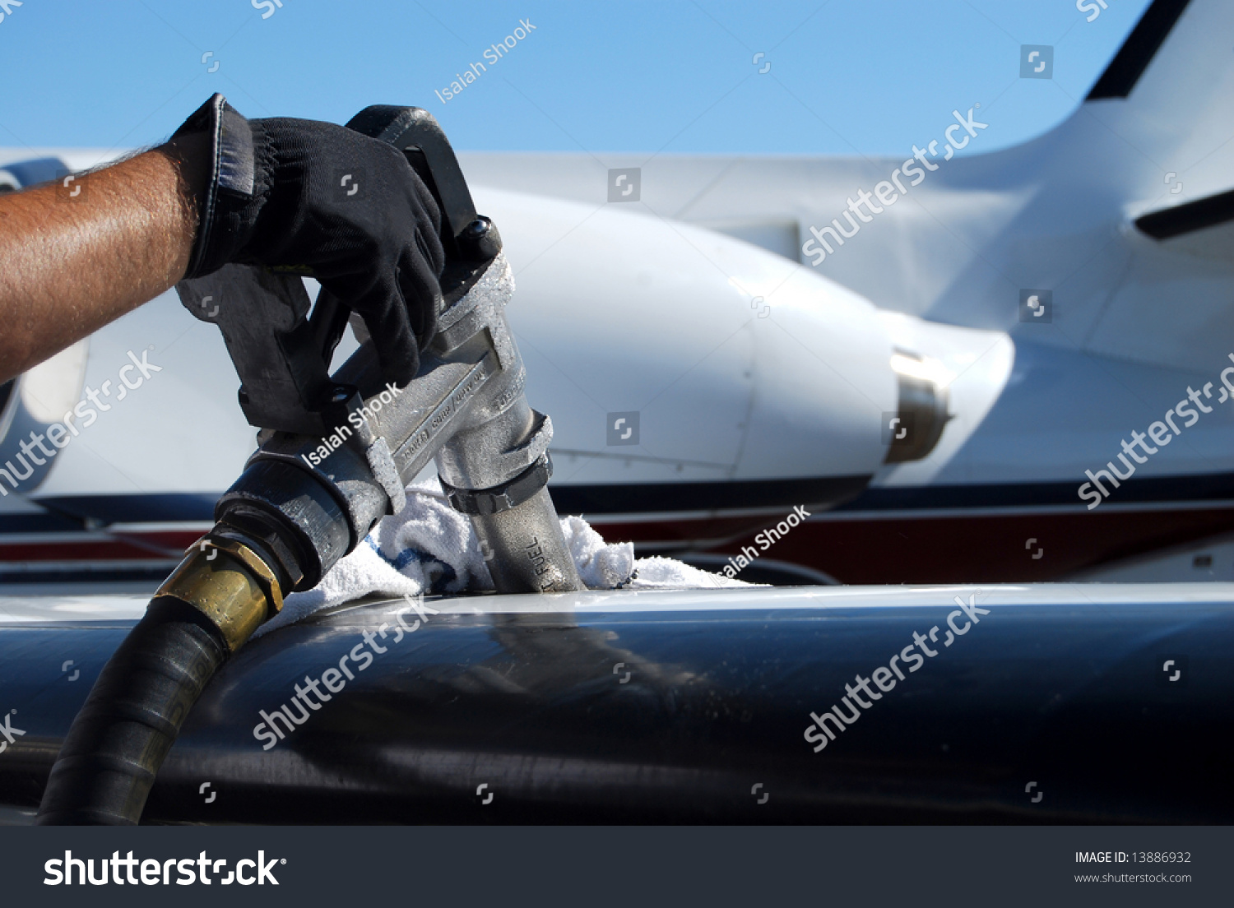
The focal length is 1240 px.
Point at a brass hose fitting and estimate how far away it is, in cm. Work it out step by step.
Pixel: (226, 587)
Endpoints: (180, 562), (273, 616)
Apparent size = sqrt((273 - 180)^2 + (616 - 562)^2) = 108 px
Physical size ≈ 5.7 cm
Depth = focal length * physical size / apparent size = 1240 * 5.7 / 108 = 65.4 cm
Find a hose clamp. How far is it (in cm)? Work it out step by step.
Pixel: (501, 491)
Endpoints: (451, 506), (552, 474)
Apparent size = sqrt((552 - 451)^2 + (506 - 474)^2) = 106 px
Physical size ≈ 7.8 cm
Depth = focal length * physical size / apparent size = 1240 * 7.8 / 106 = 91.2 cm
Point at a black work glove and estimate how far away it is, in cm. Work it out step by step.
Pixel: (326, 221)
Endpoints: (190, 118), (437, 308)
Apparent size = sqrt((437 - 190)^2 + (308 - 118)^2) = 312 px
Physical size ≈ 16.7 cm
Depth = focal length * physical size / apparent size = 1240 * 16.7 / 312 = 66.4 cm
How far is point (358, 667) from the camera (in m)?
0.699
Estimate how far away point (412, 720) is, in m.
0.650
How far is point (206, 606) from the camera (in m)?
0.651
